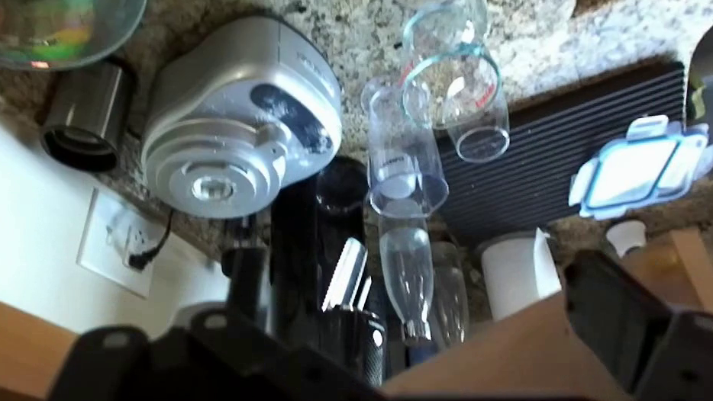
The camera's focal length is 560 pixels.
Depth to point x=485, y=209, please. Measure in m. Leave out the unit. 1.033
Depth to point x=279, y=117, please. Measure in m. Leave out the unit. 0.663
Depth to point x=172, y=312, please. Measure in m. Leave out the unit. 0.838
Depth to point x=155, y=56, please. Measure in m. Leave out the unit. 0.743
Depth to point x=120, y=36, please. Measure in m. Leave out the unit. 0.589
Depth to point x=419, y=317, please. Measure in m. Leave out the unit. 0.884
